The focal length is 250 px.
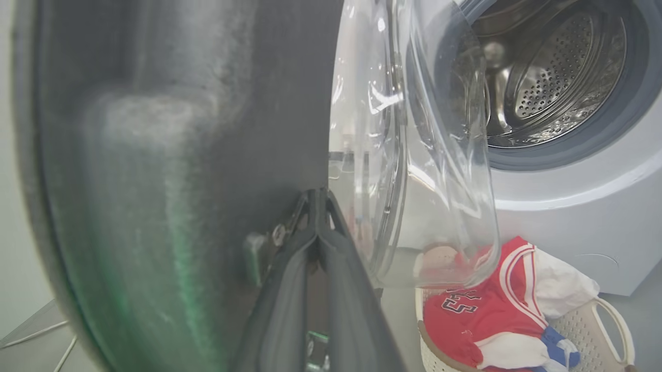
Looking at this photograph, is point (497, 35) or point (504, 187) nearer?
point (504, 187)

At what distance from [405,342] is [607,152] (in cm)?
51.5

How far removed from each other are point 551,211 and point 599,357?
24.9 centimetres

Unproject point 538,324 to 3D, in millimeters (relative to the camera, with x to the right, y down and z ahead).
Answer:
(396, 272, 454)

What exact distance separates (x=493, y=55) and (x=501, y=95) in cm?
12.1

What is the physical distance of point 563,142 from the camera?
444 mm

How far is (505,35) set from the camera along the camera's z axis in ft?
2.197

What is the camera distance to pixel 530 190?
0.488 meters

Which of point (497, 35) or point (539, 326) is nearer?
point (539, 326)

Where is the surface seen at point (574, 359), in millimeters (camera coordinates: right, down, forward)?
(430, 313, 407)

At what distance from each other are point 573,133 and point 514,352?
0.397m

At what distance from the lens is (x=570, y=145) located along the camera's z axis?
434 mm

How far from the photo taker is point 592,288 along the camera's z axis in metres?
0.413

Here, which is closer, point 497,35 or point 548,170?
point 548,170

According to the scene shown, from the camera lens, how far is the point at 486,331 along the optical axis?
456 mm

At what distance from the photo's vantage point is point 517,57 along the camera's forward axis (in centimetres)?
68.2

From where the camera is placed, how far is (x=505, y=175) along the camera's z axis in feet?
1.616

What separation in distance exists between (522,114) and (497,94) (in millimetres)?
94

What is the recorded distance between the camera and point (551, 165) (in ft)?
1.492

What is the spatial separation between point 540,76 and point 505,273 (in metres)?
0.562

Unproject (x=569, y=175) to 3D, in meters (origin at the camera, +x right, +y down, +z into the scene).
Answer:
(0.449, -0.007, 0.452)
